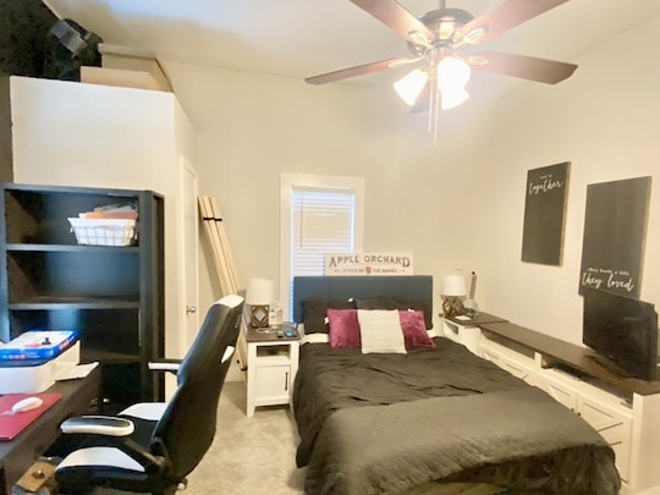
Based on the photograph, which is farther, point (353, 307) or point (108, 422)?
point (353, 307)

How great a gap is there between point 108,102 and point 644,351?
3.54 m

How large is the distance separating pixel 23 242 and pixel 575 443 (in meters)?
3.18

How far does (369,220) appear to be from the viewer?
3.85m

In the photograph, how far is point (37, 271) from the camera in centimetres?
226

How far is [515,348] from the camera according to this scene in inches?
123

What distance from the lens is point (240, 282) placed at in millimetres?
3551

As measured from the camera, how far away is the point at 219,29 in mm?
2734

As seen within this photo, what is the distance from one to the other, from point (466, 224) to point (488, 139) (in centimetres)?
88

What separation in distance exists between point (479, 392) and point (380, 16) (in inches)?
80.9

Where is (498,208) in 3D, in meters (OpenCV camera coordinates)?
(1.68, -0.38, 3.65)

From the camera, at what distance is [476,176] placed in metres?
3.90

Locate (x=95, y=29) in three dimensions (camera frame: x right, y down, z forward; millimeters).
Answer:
(-1712, -1586, 2783)

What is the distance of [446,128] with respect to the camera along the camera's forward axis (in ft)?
13.0

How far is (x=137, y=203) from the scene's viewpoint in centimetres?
219

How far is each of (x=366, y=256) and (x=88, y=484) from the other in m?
2.75

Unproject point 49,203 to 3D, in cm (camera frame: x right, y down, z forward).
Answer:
(-173, -27, 230)

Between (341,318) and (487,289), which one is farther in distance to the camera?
(487,289)

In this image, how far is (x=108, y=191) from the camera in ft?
6.83

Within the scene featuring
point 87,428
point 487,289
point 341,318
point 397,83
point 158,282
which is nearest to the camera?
point 87,428

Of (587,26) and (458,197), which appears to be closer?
(587,26)

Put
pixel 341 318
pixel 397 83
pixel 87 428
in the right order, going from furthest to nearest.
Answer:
pixel 341 318 > pixel 397 83 > pixel 87 428

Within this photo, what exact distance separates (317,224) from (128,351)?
203 cm
